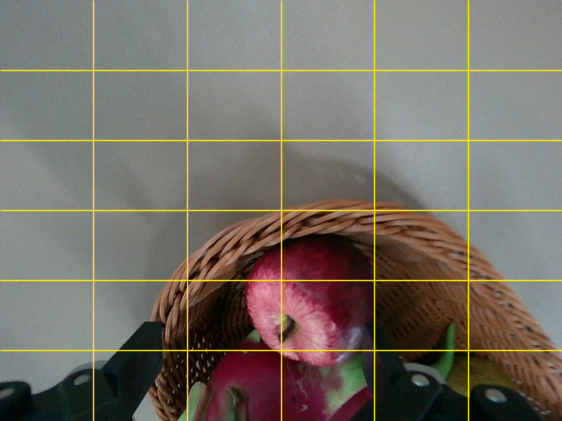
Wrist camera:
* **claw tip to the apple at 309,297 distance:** 3.2 cm
